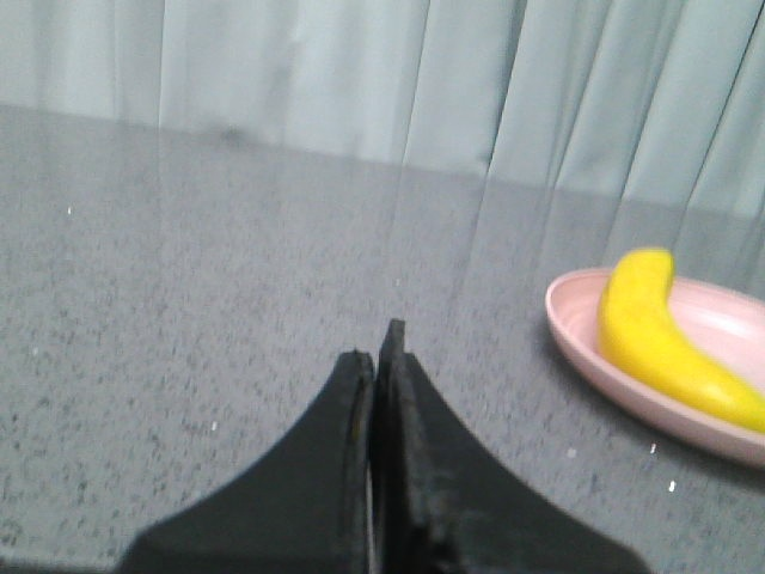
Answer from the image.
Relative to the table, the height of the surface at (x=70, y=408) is 0.0 cm.
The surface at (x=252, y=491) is 11.3 cm above the table.
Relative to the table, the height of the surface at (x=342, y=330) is 0.0 cm.
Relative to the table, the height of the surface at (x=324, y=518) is 11.6 cm.
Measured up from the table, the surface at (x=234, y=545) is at 11.8 cm.
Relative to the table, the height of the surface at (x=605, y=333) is 2.8 cm.
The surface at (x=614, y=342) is 3.0 cm above the table.
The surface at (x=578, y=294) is 2.3 cm above the table.
